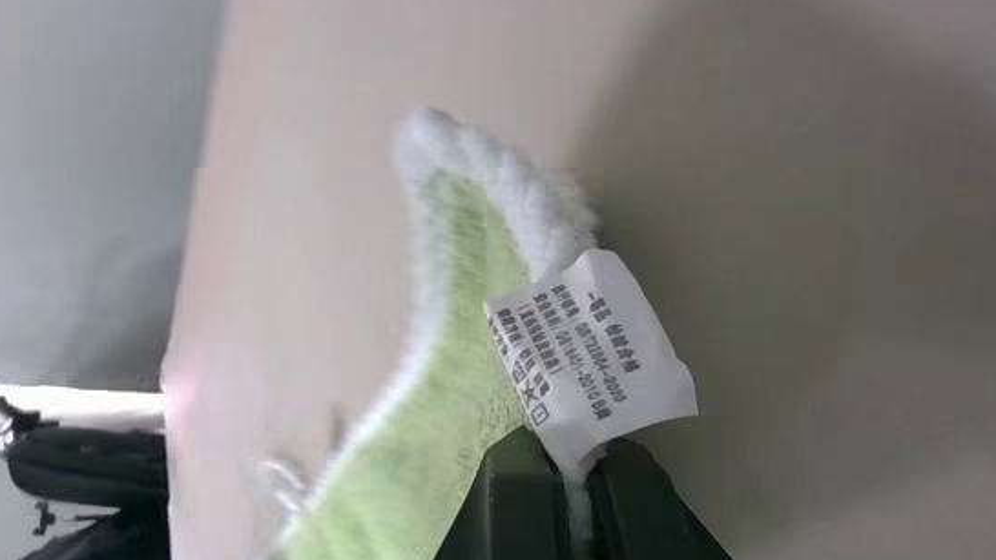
From the viewpoint of this photo, the printed label is 8.3 cm away.
For the printed label, the width is 1.8 cm.
